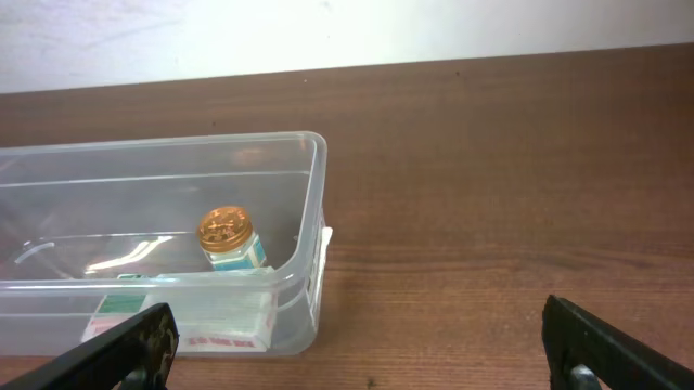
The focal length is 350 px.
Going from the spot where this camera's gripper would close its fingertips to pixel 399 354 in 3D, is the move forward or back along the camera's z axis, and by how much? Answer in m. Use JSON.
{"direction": "forward", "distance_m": 0.137}

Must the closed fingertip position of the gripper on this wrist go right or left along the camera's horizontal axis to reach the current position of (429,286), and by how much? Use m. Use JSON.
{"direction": "right", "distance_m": 0.066}

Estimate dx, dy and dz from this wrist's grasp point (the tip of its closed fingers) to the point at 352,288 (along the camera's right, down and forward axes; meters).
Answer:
(0.007, 0.039, 0.178)

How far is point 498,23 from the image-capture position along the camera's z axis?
54.1 centimetres

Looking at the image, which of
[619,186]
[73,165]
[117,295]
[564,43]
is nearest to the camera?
[117,295]

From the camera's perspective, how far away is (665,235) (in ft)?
0.93

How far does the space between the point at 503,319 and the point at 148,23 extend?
2.110 ft

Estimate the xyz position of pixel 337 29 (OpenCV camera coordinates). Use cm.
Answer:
(-1.0, -26.1, 55.8)

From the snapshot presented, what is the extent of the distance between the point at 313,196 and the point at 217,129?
1.060 ft

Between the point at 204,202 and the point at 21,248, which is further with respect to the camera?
the point at 21,248

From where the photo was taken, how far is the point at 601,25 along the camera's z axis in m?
0.54

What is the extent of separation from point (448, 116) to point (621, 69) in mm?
287

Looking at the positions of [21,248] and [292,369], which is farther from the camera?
[21,248]

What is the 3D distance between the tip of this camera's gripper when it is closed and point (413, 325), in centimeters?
16.9

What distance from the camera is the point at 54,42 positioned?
0.59 metres

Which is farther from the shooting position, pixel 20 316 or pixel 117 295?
pixel 20 316

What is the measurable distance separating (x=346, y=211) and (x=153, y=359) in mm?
258

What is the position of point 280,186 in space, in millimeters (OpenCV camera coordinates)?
(-52, -6, 288)

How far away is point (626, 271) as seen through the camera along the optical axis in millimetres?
263

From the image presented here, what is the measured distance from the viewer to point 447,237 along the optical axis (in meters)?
0.30

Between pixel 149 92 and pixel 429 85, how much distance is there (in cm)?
46.6

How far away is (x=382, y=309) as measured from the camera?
258mm

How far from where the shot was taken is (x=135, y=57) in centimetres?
59.8

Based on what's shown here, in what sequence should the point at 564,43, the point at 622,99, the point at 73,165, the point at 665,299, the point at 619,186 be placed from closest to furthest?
1. the point at 665,299
2. the point at 73,165
3. the point at 619,186
4. the point at 622,99
5. the point at 564,43

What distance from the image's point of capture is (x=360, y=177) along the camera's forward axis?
376 millimetres

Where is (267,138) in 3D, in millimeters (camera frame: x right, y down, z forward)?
(-57, -41, 261)

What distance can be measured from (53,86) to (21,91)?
68 millimetres
